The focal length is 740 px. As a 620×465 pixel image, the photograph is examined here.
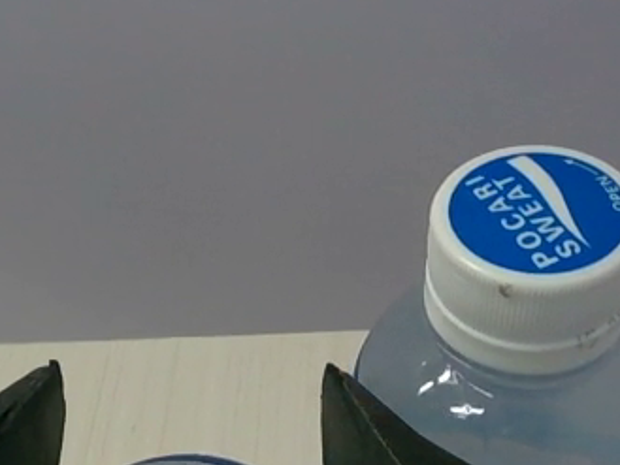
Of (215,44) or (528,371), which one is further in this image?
(215,44)

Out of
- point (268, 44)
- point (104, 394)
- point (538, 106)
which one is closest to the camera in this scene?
point (104, 394)

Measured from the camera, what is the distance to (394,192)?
0.52 meters

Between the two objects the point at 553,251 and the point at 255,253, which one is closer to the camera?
the point at 553,251

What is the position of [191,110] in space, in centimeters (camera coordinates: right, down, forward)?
(-7.6, -7.8, 47.5)

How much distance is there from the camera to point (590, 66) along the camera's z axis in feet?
1.48

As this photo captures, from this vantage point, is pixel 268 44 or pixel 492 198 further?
pixel 268 44

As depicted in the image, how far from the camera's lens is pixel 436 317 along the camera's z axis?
127 millimetres

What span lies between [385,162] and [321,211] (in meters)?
0.06

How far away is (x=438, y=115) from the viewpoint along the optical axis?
476 millimetres

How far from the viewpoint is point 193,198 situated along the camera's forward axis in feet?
1.74

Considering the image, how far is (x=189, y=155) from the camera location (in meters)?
0.50

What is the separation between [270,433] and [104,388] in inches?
3.44

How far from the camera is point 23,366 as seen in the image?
1.191 feet

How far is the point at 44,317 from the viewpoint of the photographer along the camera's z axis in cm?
63.6

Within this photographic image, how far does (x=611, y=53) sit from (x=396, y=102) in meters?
0.12

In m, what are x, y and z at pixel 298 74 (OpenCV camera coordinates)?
(-0.008, -0.094, 0.456)

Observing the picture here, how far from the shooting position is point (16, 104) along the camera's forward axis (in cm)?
47.2

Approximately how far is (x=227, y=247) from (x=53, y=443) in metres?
0.44

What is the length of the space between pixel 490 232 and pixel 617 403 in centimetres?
4.3

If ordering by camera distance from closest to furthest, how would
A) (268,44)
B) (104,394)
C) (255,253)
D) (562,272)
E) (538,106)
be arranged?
(562,272), (104,394), (268,44), (538,106), (255,253)

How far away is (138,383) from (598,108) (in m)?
0.32

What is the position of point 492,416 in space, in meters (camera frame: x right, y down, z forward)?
(0.032, 0.033, 0.135)
